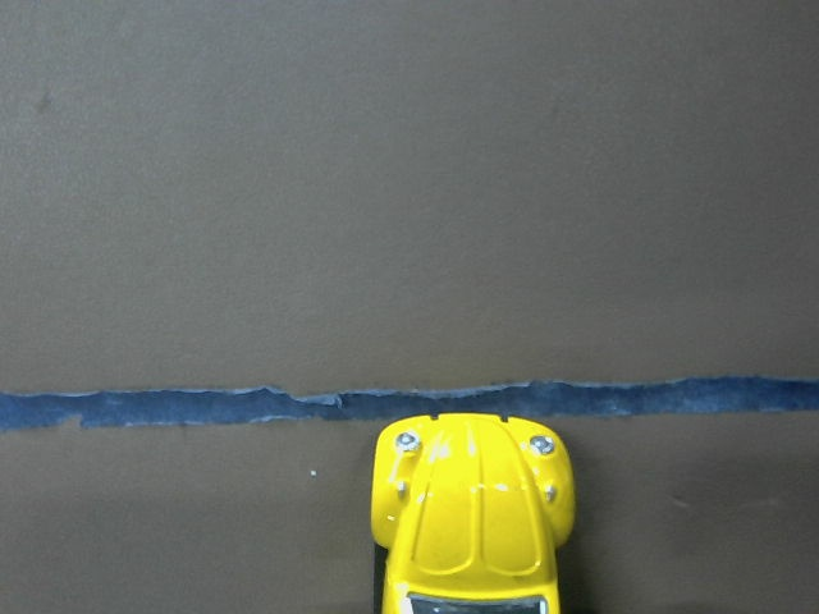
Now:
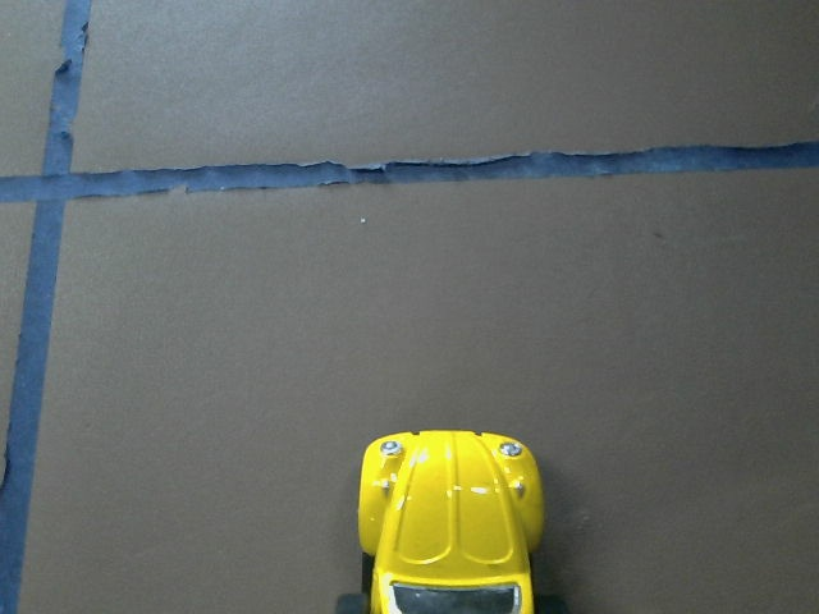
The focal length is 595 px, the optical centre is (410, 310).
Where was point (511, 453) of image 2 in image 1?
moved
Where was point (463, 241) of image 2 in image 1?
hidden
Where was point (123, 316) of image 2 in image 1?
[23, 590]
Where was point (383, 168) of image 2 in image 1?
[338, 401]
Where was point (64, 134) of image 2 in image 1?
out of view
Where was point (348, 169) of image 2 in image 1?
[293, 400]
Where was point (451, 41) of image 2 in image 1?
[431, 206]
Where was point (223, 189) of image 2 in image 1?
[129, 426]
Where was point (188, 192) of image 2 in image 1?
[84, 428]
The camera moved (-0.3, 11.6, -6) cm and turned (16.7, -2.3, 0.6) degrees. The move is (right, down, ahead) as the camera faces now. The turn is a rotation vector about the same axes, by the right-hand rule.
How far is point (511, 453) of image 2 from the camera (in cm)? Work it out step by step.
Match in image 1: it moved, so can't triangulate
Estimated depth ~ 15.0 cm
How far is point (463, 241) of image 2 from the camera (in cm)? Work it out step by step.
Match in image 1: hidden, so can't triangulate
Estimated depth ~ 19.7 cm
